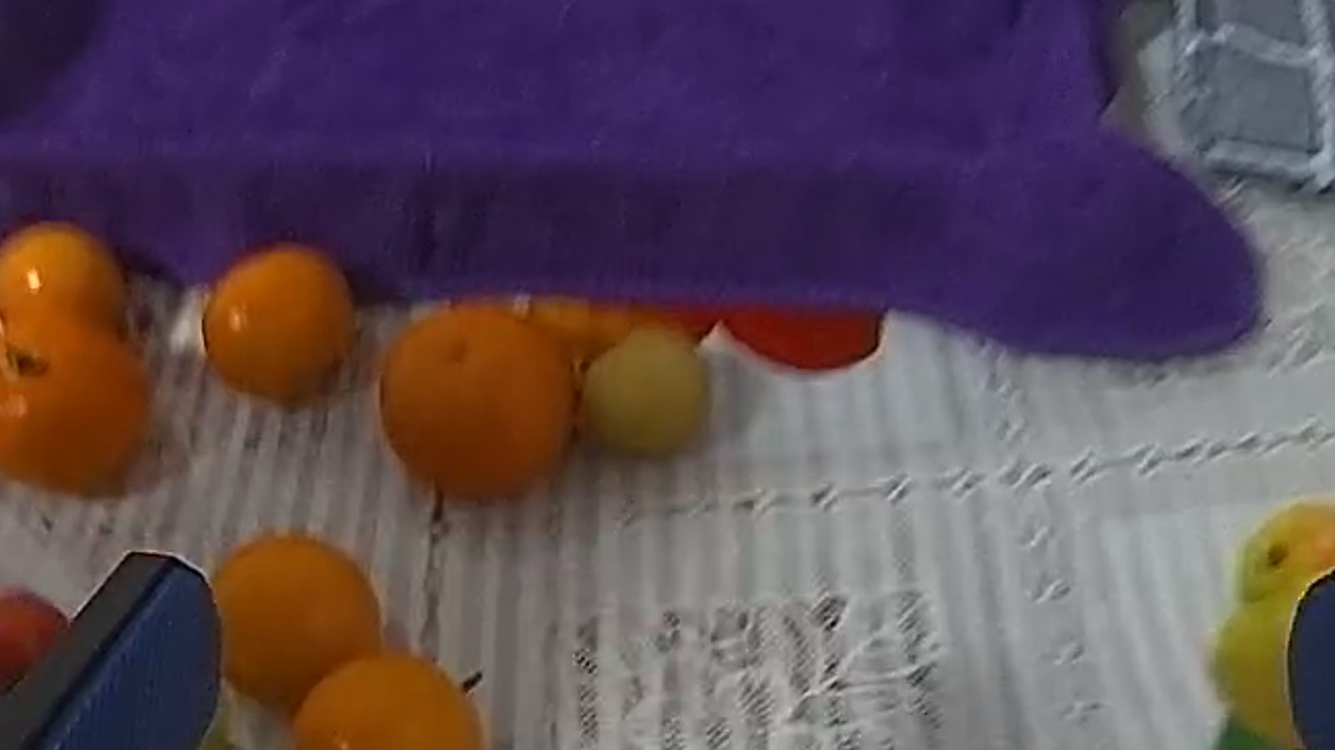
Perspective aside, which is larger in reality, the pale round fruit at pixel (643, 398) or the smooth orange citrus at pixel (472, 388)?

The smooth orange citrus

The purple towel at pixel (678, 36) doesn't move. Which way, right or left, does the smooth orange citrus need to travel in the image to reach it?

Right

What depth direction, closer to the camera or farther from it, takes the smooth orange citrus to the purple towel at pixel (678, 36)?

Farther

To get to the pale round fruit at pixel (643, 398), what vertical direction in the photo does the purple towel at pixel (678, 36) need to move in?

Down

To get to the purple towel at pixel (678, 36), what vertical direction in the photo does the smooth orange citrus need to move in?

Up

